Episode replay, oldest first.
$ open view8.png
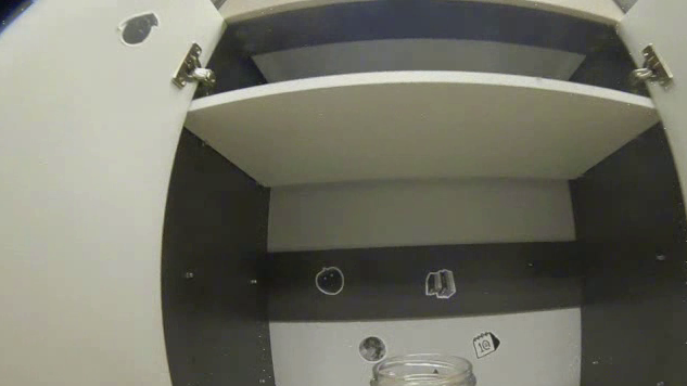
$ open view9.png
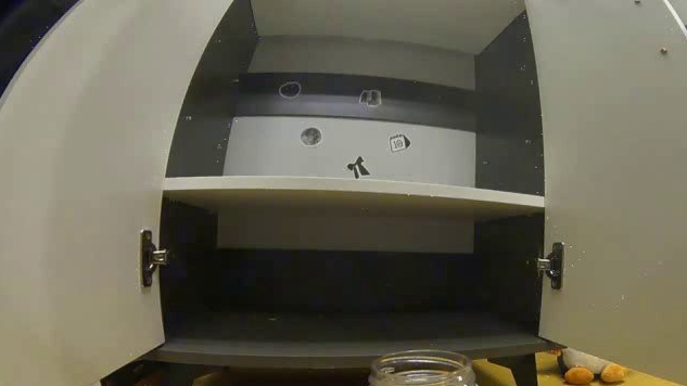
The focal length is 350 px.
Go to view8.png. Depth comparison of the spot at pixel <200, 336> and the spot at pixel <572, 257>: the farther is the spot at pixel <572, 257>.
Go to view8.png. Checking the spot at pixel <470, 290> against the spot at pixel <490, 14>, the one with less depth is the spot at pixel <490, 14>.
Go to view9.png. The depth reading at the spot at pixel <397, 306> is 59 centimeters.
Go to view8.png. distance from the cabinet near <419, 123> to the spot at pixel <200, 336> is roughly 31 centimeters
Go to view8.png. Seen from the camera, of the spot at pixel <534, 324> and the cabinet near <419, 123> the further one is the spot at pixel <534, 324>.
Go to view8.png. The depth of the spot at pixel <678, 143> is 20 centimeters.
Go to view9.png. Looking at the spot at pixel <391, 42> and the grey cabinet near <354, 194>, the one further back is the spot at pixel <391, 42>.
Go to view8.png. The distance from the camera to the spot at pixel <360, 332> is 44 centimeters.
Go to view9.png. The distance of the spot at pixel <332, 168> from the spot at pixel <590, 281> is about 47 centimeters.
